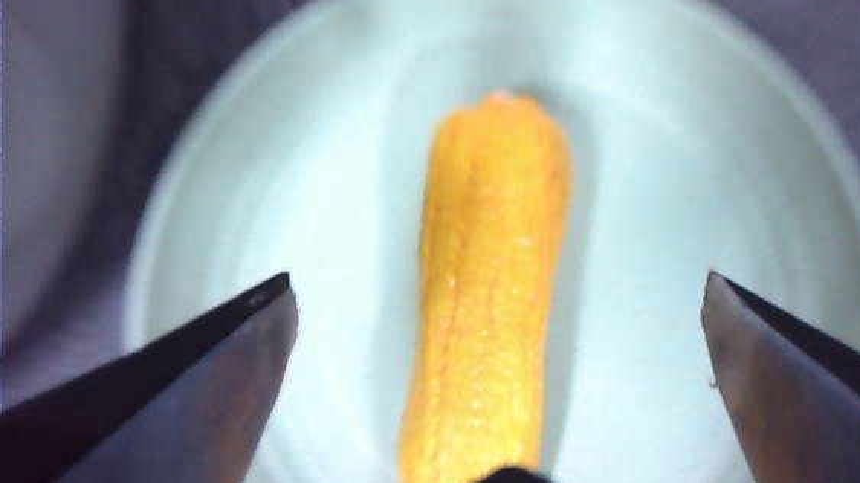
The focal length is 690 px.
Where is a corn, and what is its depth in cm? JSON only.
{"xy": [491, 295], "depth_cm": 17.0}
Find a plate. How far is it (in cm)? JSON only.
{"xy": [718, 98], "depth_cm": 20.0}
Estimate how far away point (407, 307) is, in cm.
20.7
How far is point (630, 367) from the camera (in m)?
0.20
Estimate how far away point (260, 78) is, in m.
0.19
